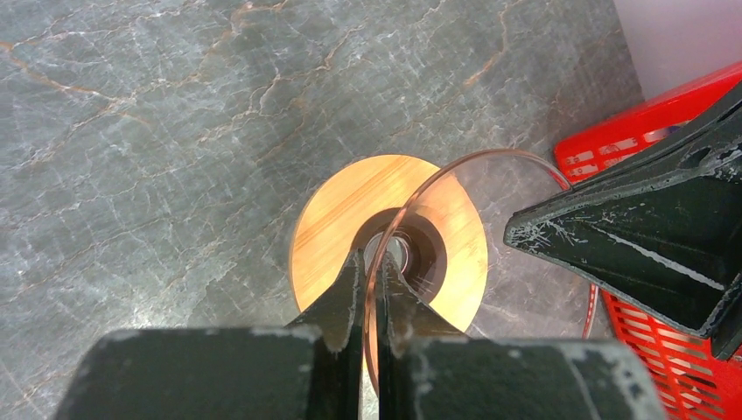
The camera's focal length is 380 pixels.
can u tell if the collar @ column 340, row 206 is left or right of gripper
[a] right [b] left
[b]
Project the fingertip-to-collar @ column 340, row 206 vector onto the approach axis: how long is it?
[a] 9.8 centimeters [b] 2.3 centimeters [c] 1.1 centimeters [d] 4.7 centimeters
[d]
